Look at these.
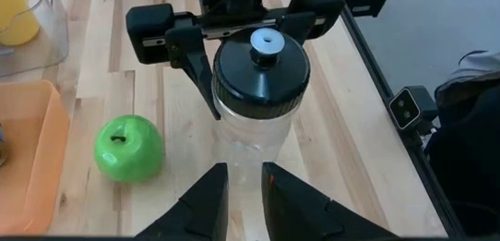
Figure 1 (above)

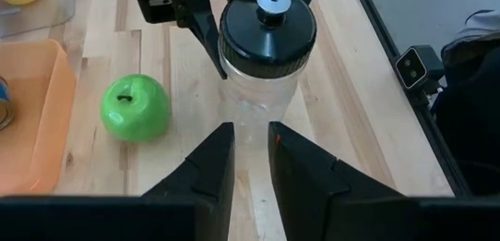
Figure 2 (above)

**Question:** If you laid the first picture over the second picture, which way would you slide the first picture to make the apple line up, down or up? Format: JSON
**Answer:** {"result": "up"}

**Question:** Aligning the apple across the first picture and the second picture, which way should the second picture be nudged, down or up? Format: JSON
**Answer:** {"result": "down"}

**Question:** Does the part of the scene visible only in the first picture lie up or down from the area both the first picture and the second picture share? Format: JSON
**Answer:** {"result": "up"}

